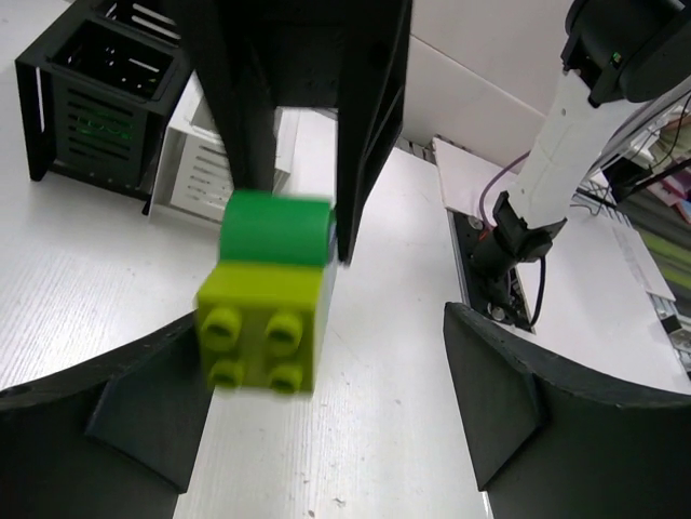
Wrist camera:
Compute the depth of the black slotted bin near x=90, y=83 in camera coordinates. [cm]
32.8

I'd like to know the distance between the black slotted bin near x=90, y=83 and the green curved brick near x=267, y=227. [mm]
302

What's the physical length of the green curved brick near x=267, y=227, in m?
0.032

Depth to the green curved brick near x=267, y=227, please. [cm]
12.2

